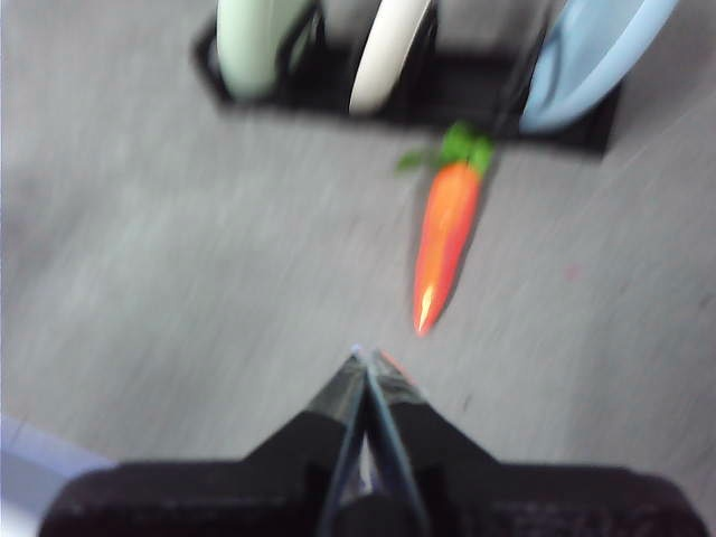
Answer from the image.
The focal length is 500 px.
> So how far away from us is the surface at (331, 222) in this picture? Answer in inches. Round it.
~18 in
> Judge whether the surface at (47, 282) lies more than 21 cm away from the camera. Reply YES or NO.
YES
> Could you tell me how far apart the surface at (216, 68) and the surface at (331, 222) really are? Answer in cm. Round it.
~22 cm
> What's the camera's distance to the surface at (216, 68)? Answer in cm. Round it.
~53 cm
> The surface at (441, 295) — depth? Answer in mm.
~377 mm
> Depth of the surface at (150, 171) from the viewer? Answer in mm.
~525 mm
